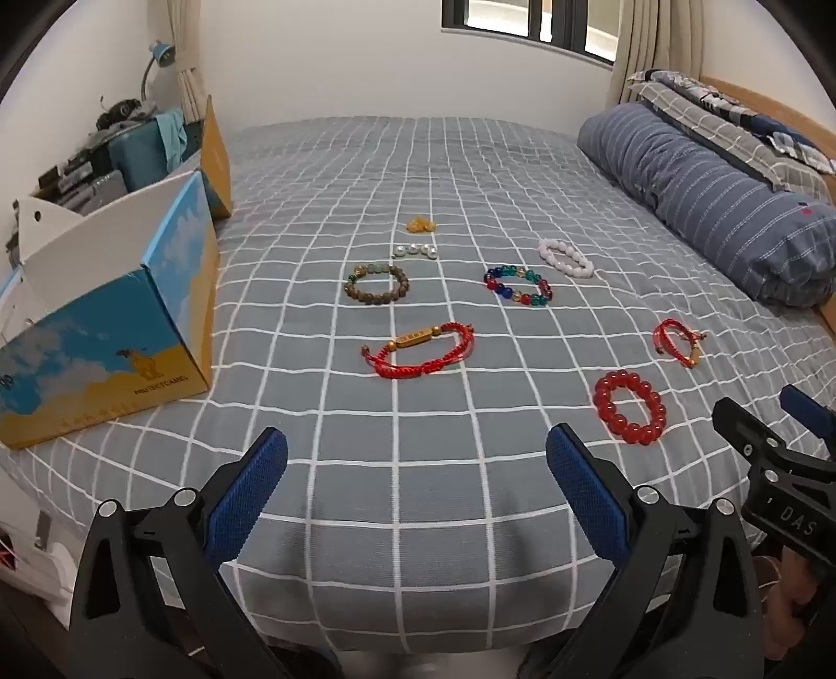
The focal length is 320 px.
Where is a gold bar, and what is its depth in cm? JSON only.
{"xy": [416, 338], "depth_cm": 25.1}
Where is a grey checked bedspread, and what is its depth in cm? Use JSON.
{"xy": [416, 524], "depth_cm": 15.3}
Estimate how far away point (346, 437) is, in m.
0.191
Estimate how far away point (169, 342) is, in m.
0.170
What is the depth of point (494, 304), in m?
0.290
